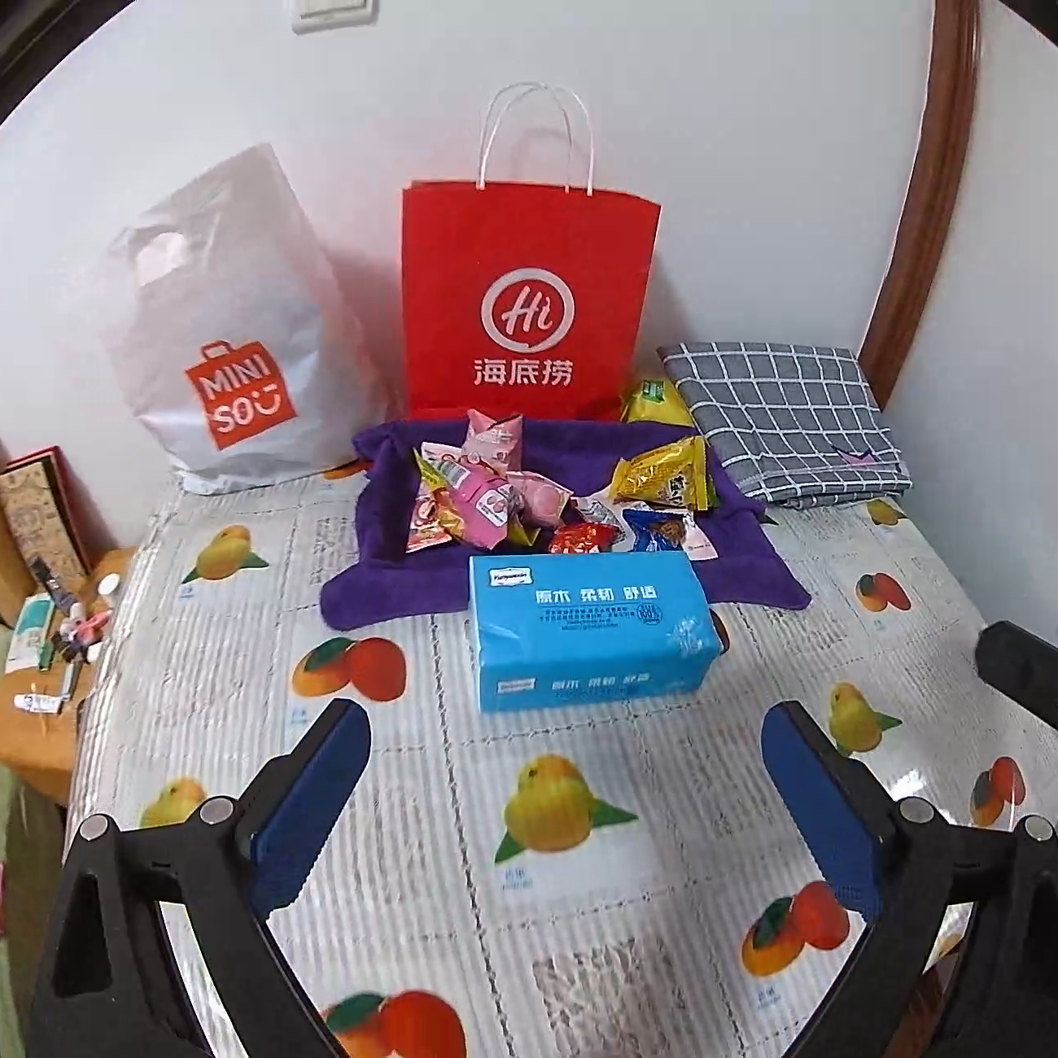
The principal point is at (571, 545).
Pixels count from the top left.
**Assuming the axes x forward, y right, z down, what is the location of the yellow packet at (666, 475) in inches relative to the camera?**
16.3, 3.4, -3.0

